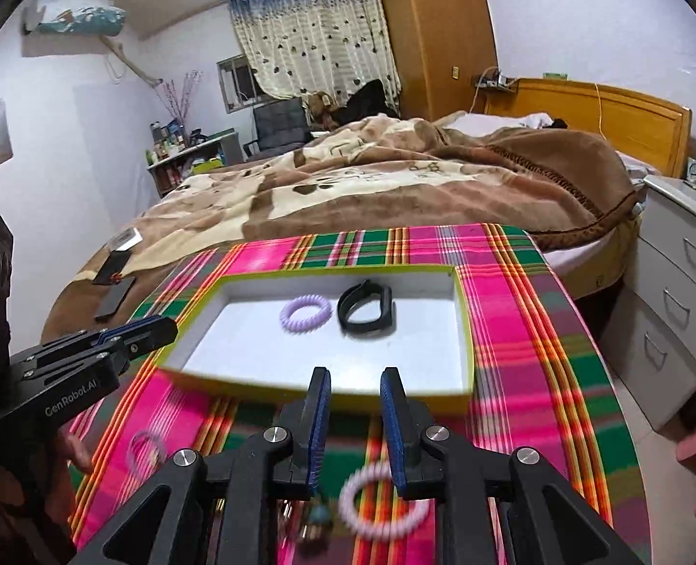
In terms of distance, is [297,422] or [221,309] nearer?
[297,422]

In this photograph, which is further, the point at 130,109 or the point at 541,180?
the point at 130,109

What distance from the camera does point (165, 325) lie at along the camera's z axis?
6.70 inches

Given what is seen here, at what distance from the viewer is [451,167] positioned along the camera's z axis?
2.879 ft

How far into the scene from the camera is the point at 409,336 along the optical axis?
0.262m

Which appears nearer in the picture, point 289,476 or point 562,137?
point 289,476

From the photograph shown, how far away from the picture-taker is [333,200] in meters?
0.750

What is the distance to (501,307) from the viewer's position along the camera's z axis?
0.273 m

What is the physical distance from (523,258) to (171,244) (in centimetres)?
81.4

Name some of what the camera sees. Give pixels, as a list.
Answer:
- pale pink coil ring [385, 503]

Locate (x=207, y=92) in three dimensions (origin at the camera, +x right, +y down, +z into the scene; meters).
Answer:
(-1.284, -1.761, 2.102)

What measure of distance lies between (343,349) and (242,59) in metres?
2.852

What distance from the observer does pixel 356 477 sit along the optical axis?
0.161 meters

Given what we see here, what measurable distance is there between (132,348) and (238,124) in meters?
2.771

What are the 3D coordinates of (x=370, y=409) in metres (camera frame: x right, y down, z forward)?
(0.016, 0.091, 0.201)

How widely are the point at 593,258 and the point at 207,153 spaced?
2610 mm

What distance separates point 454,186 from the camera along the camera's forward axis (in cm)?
72.5

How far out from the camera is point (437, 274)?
295 mm
